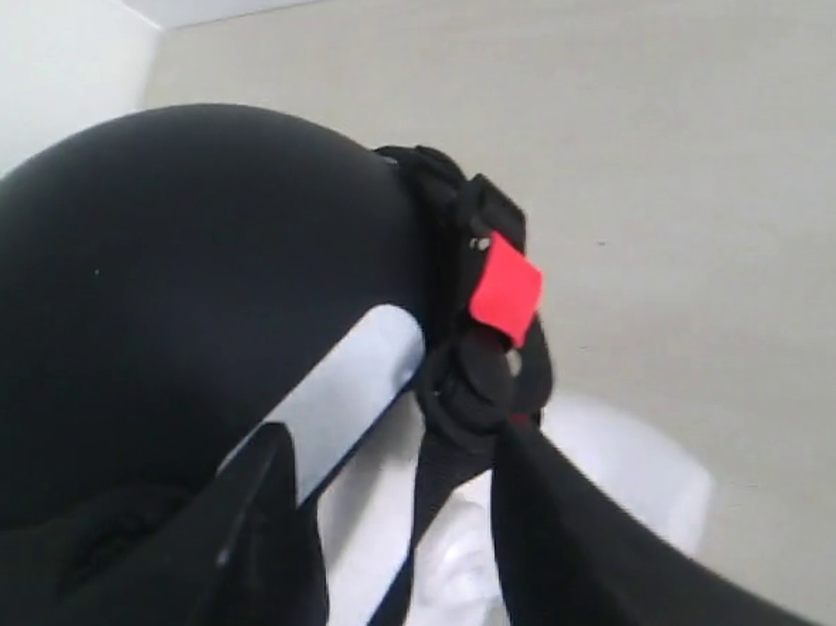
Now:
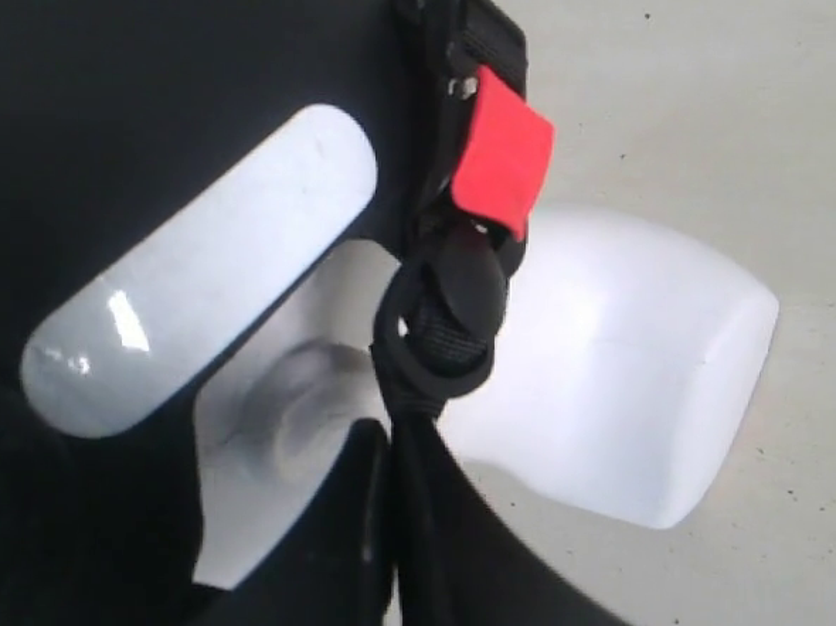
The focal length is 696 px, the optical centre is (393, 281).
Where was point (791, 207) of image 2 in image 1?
[717, 407]
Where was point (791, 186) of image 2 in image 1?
[717, 391]
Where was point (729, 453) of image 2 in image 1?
hidden
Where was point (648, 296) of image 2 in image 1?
[621, 470]
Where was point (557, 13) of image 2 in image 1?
[534, 230]
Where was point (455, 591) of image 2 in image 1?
on the gripper
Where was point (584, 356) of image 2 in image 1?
hidden
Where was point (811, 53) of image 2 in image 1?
[729, 295]
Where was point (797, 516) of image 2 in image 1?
out of view
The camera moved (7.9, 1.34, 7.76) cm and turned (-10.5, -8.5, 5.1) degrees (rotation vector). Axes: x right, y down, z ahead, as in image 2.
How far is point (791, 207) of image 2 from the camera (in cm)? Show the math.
In image 1: (717, 407)
Lens distortion: small
With the camera's turn undone = (717, 407) rotated by (10.5, 8.5, -5.1) degrees = (853, 247)
Shift in x = 853 - 791 = 62 px
Pixels from centre = 853 - 393 = 460 px
Depth = (focal length * move right - pixels from centre * move ahead) / shift = (696 * 7.9 - 460 * 7.76) / 62 = (5498.4 - 3569.6) / 62 = 1928.8 / 62 = 31.1 cm
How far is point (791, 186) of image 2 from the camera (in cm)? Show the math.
In image 1: (717, 391)
Lens distortion: small
With the camera's turn undone = (717, 391) rotated by (10.5, 8.5, -5.1) degrees = (853, 230)
Shift in x = 853 - 791 = 62 px
Pixels from centre = 853 - 393 = 460 px
Depth = (focal length * move right - pixels from centre * move ahead) / shift = (696 * 7.9 - 460 * 7.76) / 62 = (5498.4 - 3569.6) / 62 = 1928.8 / 62 = 31.1 cm
